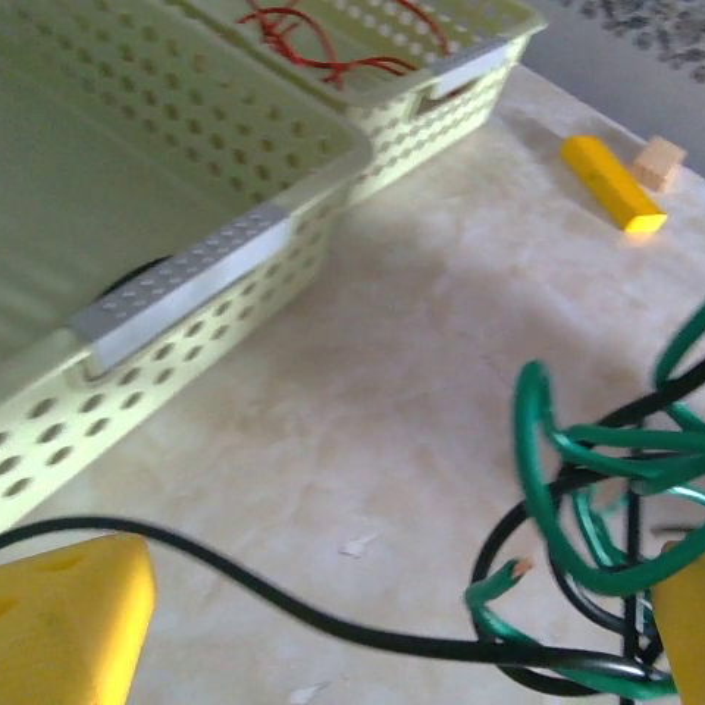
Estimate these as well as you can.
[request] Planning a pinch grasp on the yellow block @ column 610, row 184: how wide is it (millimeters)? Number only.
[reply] 34
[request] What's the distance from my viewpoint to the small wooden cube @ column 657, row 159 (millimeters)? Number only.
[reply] 449
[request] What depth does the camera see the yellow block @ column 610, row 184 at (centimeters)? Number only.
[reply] 40.6
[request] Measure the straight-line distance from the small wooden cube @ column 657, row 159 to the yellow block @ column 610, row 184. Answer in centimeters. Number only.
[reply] 7.6
